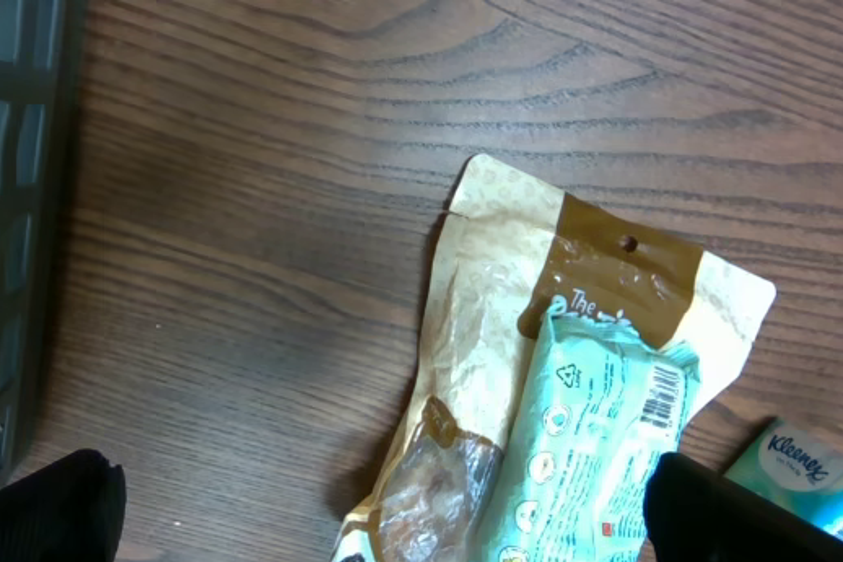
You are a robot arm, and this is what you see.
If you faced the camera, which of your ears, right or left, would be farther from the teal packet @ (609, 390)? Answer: right
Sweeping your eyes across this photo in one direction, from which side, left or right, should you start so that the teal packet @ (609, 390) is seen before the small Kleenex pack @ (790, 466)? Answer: left
